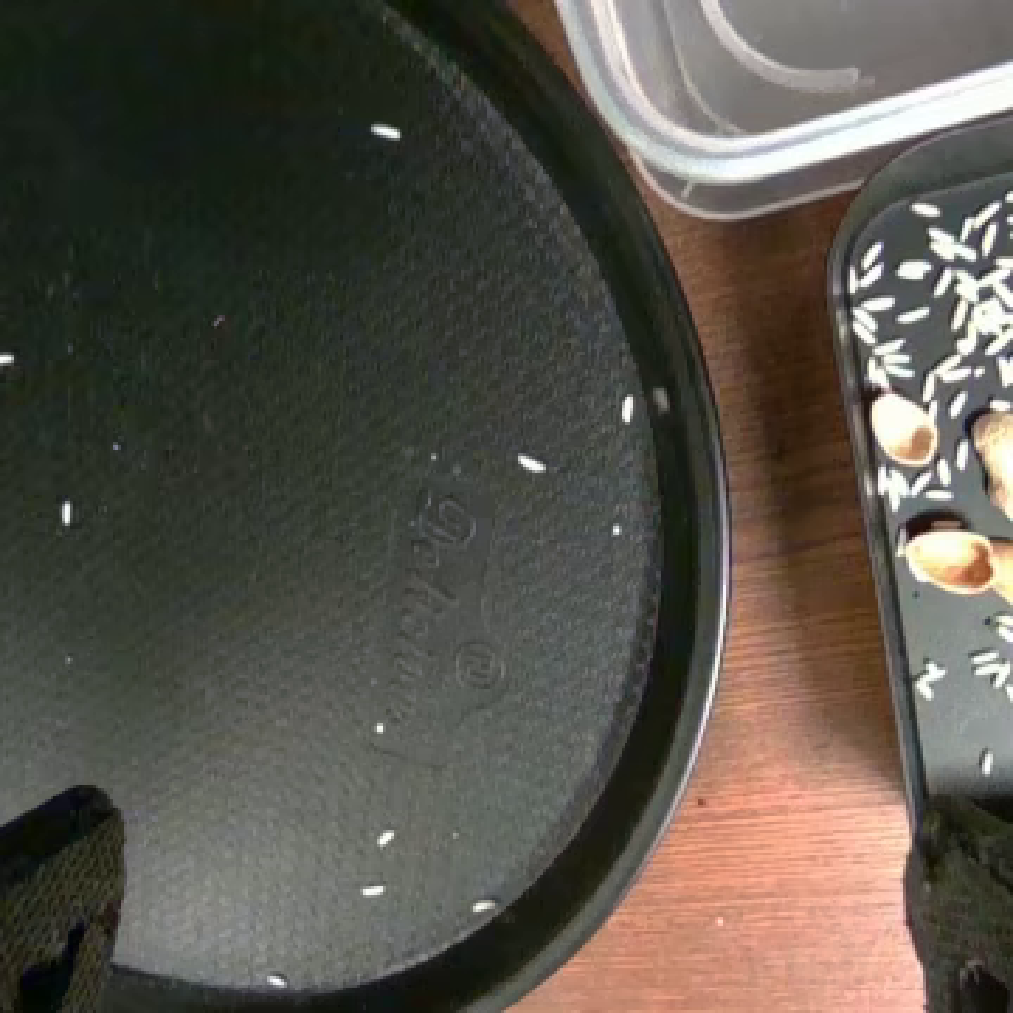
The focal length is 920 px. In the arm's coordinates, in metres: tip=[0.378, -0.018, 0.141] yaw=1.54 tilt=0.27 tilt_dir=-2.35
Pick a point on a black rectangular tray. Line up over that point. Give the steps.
Black rectangular tray: pixel (851, 336)
Spot straight below the gripper: (623, 506)
Error right in the picture ≈ 0.051 m
Error up in the picture ≈ 0.044 m
Picture right, in the arm's axes = (cos(yaw), sin(yaw)) = (cos(1.54), sin(1.54)) = (0.031, 1.000)
Picture up, in the arm's axes = (-sin(yaw), cos(yaw)) = (-1.000, 0.031)
Move = error right × picture right + error up × picture up = 0.051 × (0.031, 1.000) + 0.044 × (-1.000, 0.031) = (-0.042, 0.052) m
New position = tip + move = (0.378, -0.018) + (-0.042, 0.052) = (0.336, 0.034) m
Distance to move = √((-0.042)² + 0.052²) = 0.067 m
Already lined up (within 0.02 m)? 0.067 ≥ 0.02, so no
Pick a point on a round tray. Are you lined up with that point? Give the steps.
Round tray: pixel (181, 423)
Spot straight below the gripper: (623, 506)
Error right in the picture ≈ -0.123 m
Error up in the picture ≈ 0.015 m
Picture right, in the arm's axes = (cos(yaw), sin(yaw)) = (cos(1.54), sin(1.54)) = (0.031, 1.000)
Picture up, in the arm's axes = (-sin(yaw), cos(yaw)) = (-1.000, 0.031)
Move = error right × picture right + error up × picture up = -0.123 × (0.031, 1.000) + 0.015 × (-1.000, 0.031) = (-0.019, -0.123) m
New position = tip + move = (0.378, -0.018) + (-0.019, -0.123) = (0.359, -0.141) m
Distance to move = √((-0.019)² + (-0.123)²) = 0.124 m
Lined up (within 0.02 m)? 0.124 ≥ 0.02, so no
